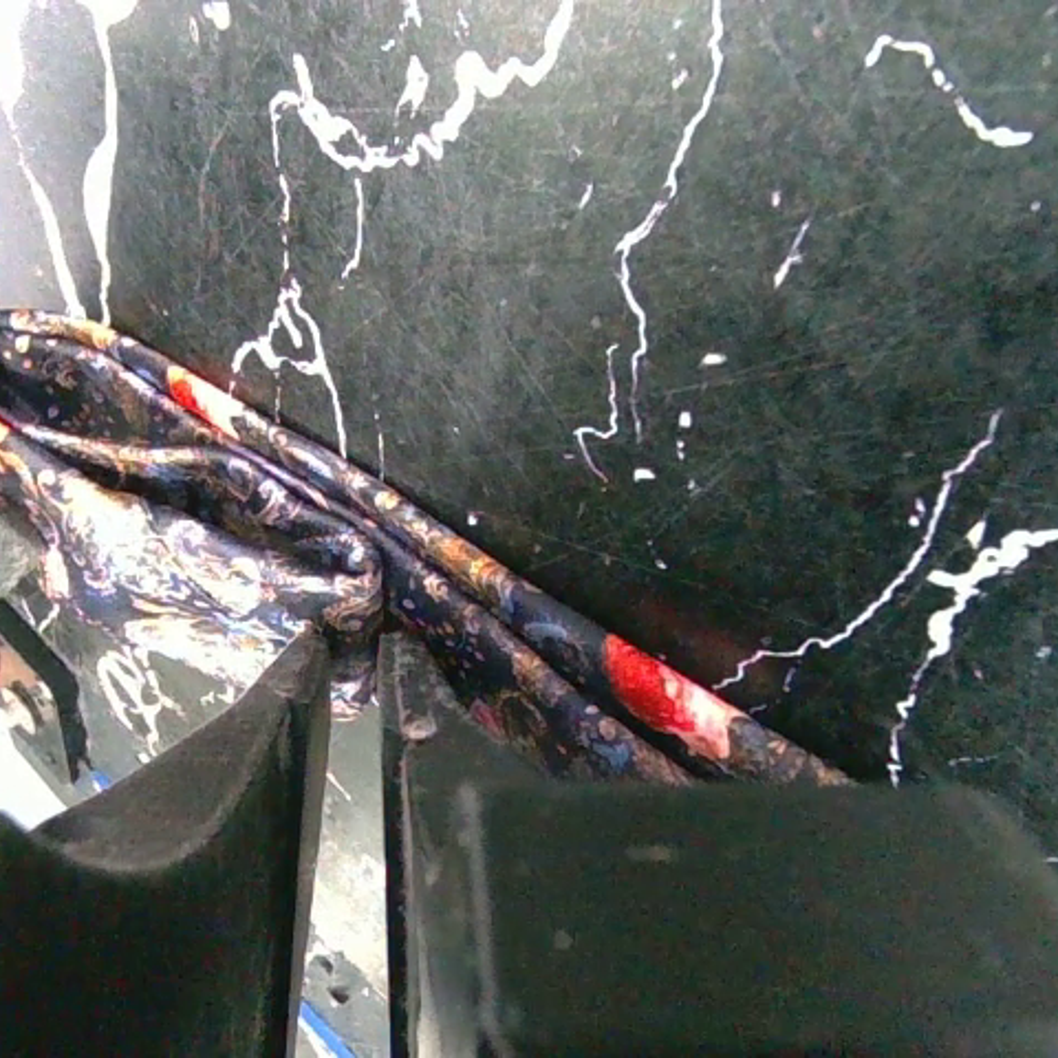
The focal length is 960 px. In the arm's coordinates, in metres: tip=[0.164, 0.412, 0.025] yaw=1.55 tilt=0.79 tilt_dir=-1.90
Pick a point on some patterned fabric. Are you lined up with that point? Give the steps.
Patterned fabric: pixel (225, 538)
Where the gripper would land if it went straight down: (350, 651)
Gap right in the image ≈ -0.014 m
Gap up in the image ≈ 0.021 m
Image right, in the arm's axes = (cos(yaw), sin(yaw)) = (cos(1.55), sin(1.55)) = (0.021, 1.000)
Image up, in the arm's axes = (-sin(yaw), cos(yaw)) = (-1.000, 0.021)
Move = gap right * image right + gap up * image up = -0.014 * (0.021, 1.000) + 0.021 * (-1.000, 0.021) = (-0.021, -0.014) m
Target = tip + move = (0.164, 0.412) + (-0.021, -0.014) = (0.143, 0.398) m
Length of the move = sqrt((-0.021)^2 + (-0.014)^2) = 0.025 m
Lined up (within 0.02 m)? 0.025 >= 0.02, so no
